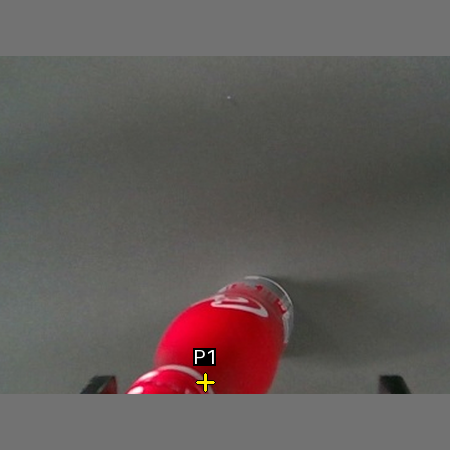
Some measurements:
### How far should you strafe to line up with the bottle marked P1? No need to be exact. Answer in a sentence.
The arm's lateral step to align the jaws with the bottle marked P1 is 1cm to the left.

